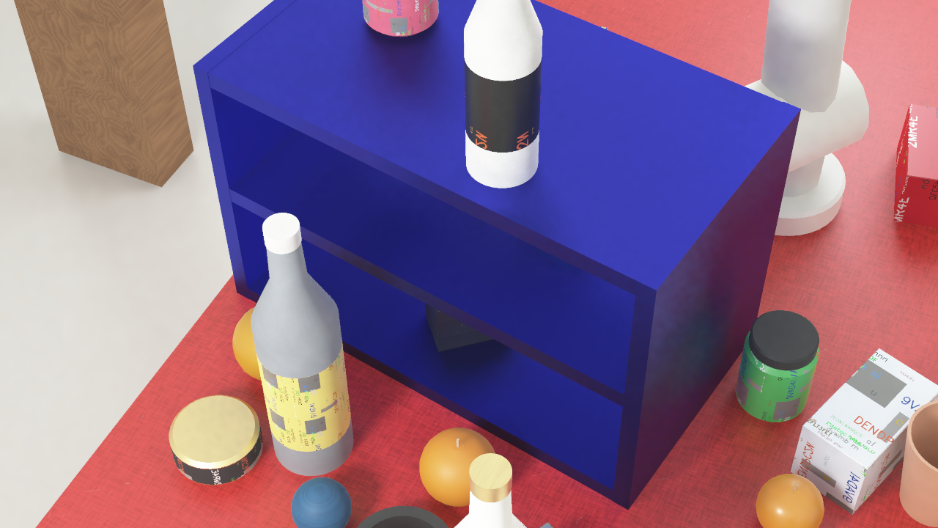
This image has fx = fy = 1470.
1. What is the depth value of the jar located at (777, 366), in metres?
1.35
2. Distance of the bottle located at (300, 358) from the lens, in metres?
1.25
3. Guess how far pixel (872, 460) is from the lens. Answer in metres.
1.30
